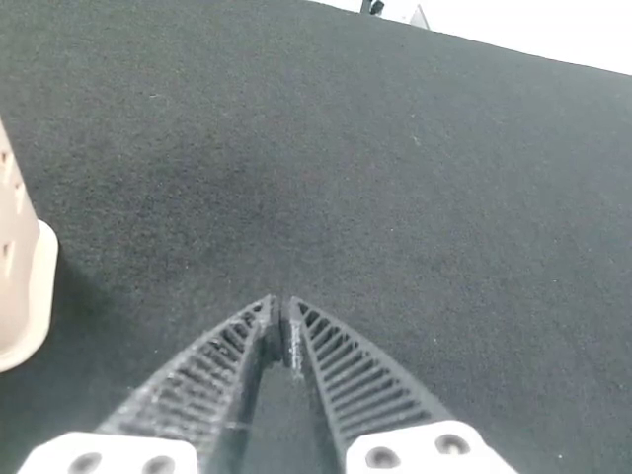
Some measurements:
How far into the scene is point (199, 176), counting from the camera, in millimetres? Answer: Maybe 231 millimetres.
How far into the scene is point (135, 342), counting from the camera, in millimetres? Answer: Maybe 179 millimetres.
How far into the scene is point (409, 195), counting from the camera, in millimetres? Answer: Maybe 251 millimetres.
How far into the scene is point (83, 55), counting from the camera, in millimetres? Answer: Maybe 265 millimetres.
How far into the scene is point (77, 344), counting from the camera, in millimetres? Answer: Maybe 174 millimetres.
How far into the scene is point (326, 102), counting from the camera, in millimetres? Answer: Maybe 283 millimetres.
